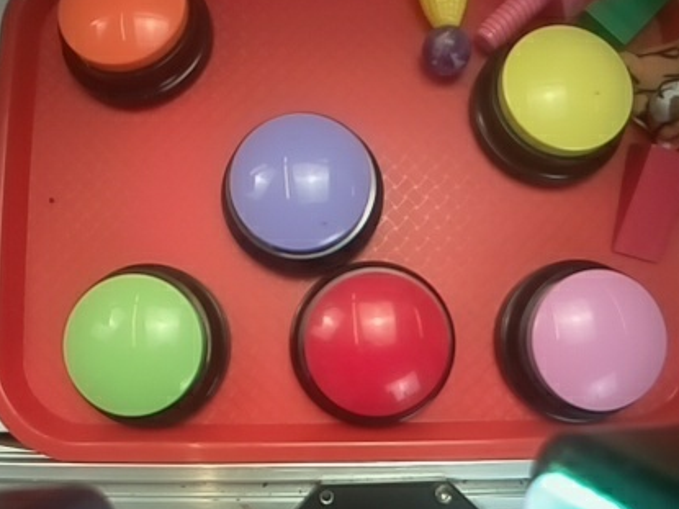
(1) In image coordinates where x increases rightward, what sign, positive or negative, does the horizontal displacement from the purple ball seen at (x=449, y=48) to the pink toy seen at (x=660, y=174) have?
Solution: Positive
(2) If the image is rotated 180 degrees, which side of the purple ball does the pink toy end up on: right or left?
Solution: Left
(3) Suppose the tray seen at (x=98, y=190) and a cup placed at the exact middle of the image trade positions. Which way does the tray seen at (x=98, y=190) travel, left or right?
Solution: Right
